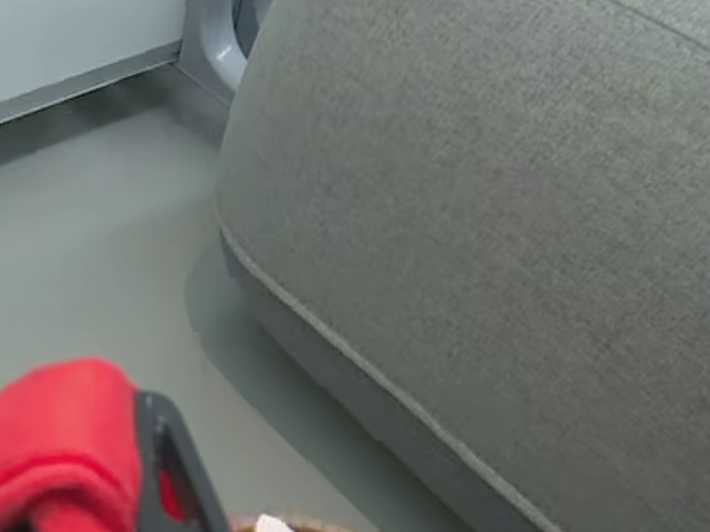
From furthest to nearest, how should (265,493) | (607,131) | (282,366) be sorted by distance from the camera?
(282,366)
(265,493)
(607,131)

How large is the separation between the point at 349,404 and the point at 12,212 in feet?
1.09

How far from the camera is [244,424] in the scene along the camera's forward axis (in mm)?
574

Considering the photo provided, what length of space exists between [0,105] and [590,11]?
44.3 centimetres

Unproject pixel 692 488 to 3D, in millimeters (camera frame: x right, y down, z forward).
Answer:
(139, 96, 392)

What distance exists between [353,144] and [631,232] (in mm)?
134

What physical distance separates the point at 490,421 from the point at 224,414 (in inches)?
7.88

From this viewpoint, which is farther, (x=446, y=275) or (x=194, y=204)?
(x=194, y=204)

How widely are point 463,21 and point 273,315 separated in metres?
0.21

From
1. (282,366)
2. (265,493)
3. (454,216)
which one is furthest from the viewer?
(282,366)

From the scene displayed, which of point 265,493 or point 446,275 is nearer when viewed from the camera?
point 446,275

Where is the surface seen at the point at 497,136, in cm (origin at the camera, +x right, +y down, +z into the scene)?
(5.8, -5.5, 39.8)

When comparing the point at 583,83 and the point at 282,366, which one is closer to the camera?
the point at 583,83

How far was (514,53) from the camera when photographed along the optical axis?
394 mm

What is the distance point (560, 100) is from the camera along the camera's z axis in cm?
38.6

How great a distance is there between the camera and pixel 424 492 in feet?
1.90

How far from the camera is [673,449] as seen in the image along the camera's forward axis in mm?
391

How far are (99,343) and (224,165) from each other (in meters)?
0.17

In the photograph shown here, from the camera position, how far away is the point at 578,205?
38.4 cm

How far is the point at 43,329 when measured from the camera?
57.6 centimetres

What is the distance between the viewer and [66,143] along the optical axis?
2.420ft

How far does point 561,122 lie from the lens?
0.39 metres

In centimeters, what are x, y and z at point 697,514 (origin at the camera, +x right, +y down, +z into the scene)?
(14.3, 10.8, 39.5)
